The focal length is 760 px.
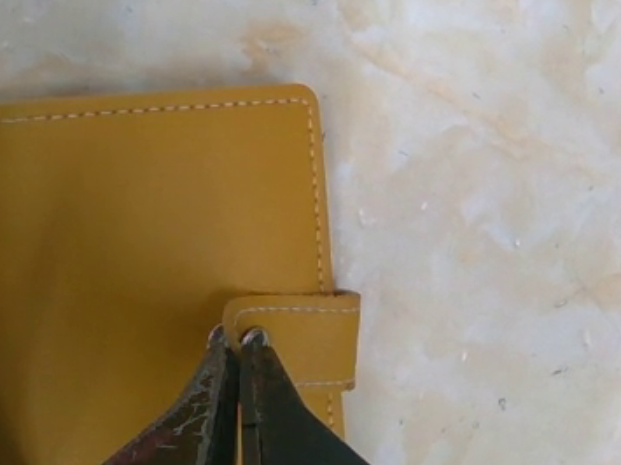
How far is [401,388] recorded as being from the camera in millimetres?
185

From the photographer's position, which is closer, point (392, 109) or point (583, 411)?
point (392, 109)

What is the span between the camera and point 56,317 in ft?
0.481

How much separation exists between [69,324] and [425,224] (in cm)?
8.5

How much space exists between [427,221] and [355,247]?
0.019 meters

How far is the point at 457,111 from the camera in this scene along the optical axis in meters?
0.182

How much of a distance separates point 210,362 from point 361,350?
59 millimetres

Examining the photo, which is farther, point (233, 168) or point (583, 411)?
point (583, 411)

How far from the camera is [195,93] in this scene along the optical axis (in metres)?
0.150

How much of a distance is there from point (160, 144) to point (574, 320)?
0.380 ft

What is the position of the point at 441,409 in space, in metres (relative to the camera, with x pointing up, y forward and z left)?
(-0.044, 0.188, -0.032)

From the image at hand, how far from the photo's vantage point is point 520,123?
187 mm

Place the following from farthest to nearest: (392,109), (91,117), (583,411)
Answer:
(583,411), (392,109), (91,117)

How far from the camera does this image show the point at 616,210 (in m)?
0.197

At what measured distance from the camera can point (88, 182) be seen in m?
0.146

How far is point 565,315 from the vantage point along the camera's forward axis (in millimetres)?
196

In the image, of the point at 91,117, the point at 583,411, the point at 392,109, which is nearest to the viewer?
the point at 91,117

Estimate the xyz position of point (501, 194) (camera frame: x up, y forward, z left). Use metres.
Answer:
(0.009, 0.187, -0.046)

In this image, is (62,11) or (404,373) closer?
(62,11)

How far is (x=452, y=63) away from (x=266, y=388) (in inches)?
3.89

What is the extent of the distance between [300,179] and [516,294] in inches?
2.71

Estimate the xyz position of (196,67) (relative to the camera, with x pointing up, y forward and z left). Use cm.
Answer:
(3.5, 16.3, 2.5)

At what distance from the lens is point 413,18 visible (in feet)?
0.578
